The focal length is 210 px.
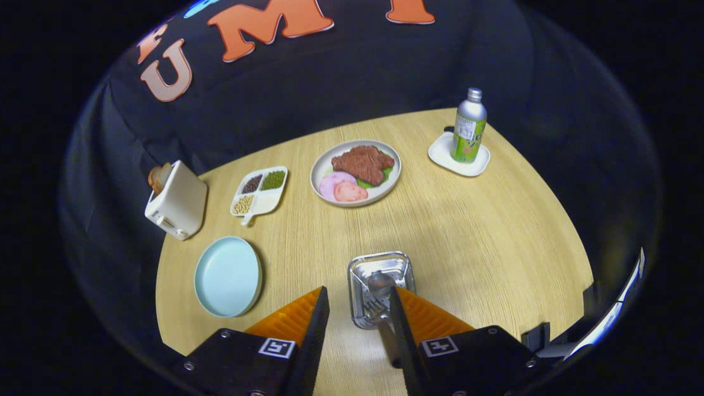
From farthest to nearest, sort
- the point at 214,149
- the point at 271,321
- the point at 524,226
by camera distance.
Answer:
the point at 214,149 → the point at 524,226 → the point at 271,321

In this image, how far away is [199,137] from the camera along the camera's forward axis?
2.300 ft

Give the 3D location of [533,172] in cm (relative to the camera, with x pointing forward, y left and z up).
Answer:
(36.7, -45.5, 8.3)

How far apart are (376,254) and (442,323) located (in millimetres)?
267

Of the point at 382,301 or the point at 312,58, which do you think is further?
the point at 312,58

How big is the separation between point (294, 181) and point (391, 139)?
0.297 m

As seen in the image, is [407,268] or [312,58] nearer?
[407,268]

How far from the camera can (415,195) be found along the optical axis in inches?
16.16

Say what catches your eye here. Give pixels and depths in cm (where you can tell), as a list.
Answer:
- wire cutlery holder (380, 287)
- light blue plate (228, 276): 37.2 cm
- white coaster (471, 169): 41.4 cm
- metal bottle (469, 127): 33.1 cm

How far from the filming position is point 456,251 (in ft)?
1.029

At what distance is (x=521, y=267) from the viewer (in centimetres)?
25.4

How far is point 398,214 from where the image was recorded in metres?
0.390

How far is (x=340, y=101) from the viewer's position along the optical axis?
0.637 m

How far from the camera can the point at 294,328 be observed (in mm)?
83

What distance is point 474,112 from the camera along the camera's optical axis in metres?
0.299

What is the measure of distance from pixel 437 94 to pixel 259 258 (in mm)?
793

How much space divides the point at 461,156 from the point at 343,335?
472mm

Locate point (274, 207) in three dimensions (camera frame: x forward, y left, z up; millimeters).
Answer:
(468, 185, -23)
